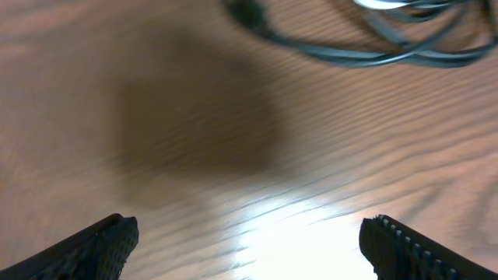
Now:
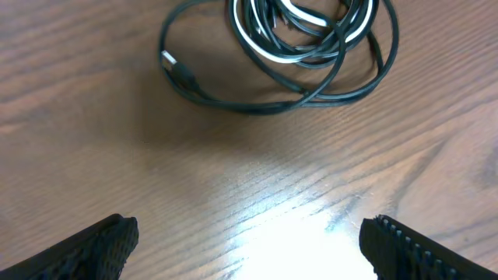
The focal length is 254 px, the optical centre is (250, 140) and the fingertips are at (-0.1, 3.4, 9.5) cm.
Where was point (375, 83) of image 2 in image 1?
[489, 50]
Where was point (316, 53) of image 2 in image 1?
[419, 2]
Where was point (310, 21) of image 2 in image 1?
out of view
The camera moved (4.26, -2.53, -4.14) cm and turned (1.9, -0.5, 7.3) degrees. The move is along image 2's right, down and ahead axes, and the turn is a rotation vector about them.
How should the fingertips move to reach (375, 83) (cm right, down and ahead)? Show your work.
Same point in image 1: (489, 50)
Lens distortion: small
Without the rotation = (489, 50) rotated by (-1.9, 0.5, -7.3) degrees = (477, 29)
Shift in x = 477 - 375 = 102 px
Pixels from centre = 477 - 250 = 227 px
Depth = (focal length × move right - pixels from centre × move ahead) / shift = (254 × 4.26 - 227 × (-4.14)) / 102 = (1082.04 - (-939.78)) / 102 = 2021.82 / 102 = 19.8 cm
Right of the camera = (x - centre x) × depth / focal length = (375 - 250) × 19.8 / 254 = 9.7 cm
Down from the camera = (y - centre y) × depth / focal length = (83 - 140) × 19.8 / 254 = -4.4 cm
Offset = (right, down, depth) - fingertips = (9.7, -4.4, 19.8) - (-0.1, 3.4, 9.5) = (9.8, -7.8, 10.3) cm
If I closed now, would that point be between the fingertips? no
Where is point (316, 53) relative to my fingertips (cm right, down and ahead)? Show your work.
Same point in image 1: (419, 2)
Lens distortion: small
Without the rotation = (419, 2) rotated by (-1.9, 0.5, -7.3) degrees = (401, -8)
Shift in x = 401 - 316 = 85 px
Pixels from centre = 401 - 250 = 151 px
Depth = (focal length × move right - pixels from centre × move ahead) / shift = (254 × 4.26 - 151 × (-4.14)) / 85 = (1082.04 - (-625.14)) / 85 = 1707.18 / 85 = 20.1 cm
Right of the camera = (x - centre x) × depth / focal length = (316 - 250) × 20.1 / 254 = 5.2 cm
Down from the camera = (y - centre y) × depth / focal length = (53 - 140) × 20.1 / 254 = -6.9 cm
Offset = (right, down, depth) - fingertips = (5.2, -6.9, 20.1) - (-0.1, 3.4, 9.5) = (5.3, -10.3, 10.6) cm
If I closed now, would that point be between the fingertips? no
